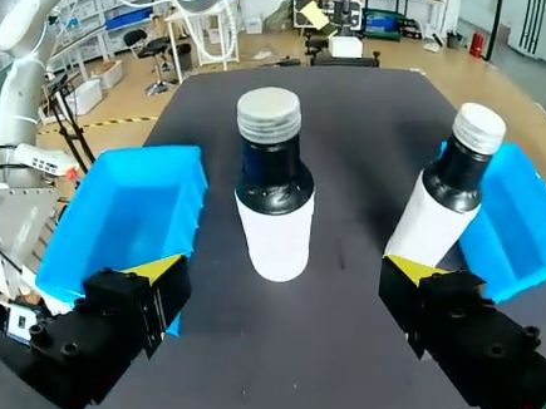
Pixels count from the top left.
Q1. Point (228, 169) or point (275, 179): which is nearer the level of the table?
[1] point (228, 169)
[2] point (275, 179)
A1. 1

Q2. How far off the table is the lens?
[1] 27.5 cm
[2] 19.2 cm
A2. 1

